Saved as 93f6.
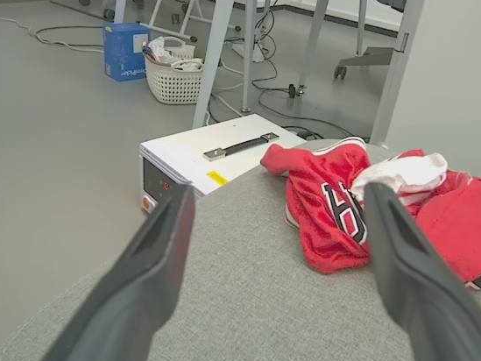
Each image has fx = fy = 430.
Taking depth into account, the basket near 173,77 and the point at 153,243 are 1.413m apart.
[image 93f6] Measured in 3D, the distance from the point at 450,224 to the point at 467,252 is 0.025m.
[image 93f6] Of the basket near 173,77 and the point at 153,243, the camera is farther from the basket near 173,77.
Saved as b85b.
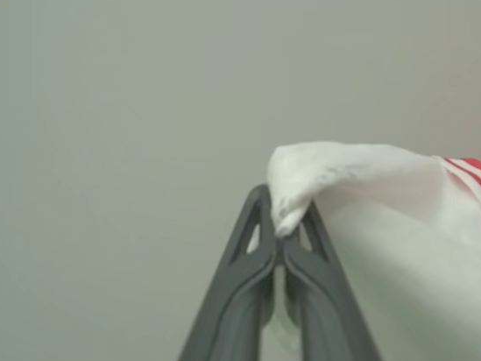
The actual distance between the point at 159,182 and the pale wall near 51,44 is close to 0.133m.
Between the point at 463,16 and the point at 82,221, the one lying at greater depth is the point at 82,221.
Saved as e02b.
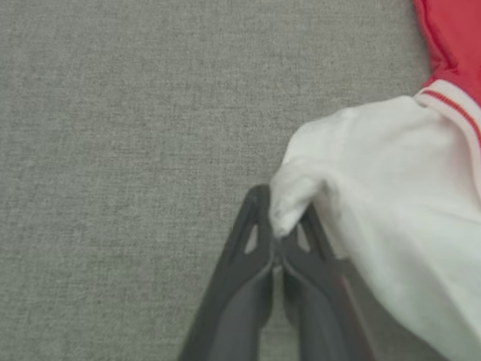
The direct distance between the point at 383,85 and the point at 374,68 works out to 0.010m.
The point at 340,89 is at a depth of 0.177m.
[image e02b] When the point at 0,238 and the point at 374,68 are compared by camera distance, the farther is the point at 374,68.
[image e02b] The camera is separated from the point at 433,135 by 0.151m.
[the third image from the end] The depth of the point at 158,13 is 2.477m.
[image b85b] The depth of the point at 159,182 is 0.345m.
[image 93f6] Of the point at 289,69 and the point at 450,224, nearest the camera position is the point at 450,224.
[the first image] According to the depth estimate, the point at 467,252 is 0.289m from the camera.
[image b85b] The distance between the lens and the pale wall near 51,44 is 0.326m.
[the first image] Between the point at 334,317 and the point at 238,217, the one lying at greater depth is the point at 238,217.
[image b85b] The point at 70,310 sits 0.375m from the camera.
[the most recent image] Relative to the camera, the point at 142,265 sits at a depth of 0.148m.
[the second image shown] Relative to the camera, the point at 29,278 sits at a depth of 0.369m.
